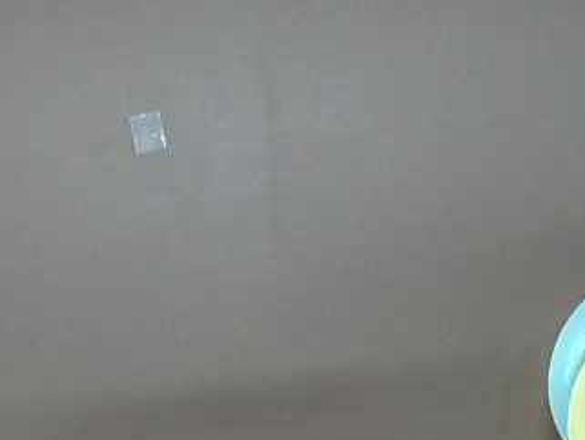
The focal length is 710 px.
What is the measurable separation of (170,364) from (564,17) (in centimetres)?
39.7

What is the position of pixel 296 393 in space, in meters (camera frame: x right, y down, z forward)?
(0.002, 0.138, 0.555)

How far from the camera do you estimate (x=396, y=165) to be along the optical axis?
1.840 ft

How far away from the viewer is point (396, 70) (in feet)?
1.839

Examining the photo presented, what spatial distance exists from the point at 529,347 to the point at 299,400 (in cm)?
18.4

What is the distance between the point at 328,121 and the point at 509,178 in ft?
0.475

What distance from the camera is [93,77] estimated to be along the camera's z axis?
543mm

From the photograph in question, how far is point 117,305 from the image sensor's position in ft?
1.785

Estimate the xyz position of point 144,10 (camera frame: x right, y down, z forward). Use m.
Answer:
(-0.113, -0.158, 0.546)

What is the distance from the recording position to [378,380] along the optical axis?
561 mm

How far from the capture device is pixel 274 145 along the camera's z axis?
1.815ft

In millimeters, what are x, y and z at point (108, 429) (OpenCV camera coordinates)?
(-148, 168, 544)

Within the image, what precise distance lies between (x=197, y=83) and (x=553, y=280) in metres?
0.314

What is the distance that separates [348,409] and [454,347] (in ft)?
0.315

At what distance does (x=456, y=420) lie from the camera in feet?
1.856

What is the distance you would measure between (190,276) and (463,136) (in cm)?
23.5

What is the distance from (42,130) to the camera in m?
0.539

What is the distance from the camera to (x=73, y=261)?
0.541 metres
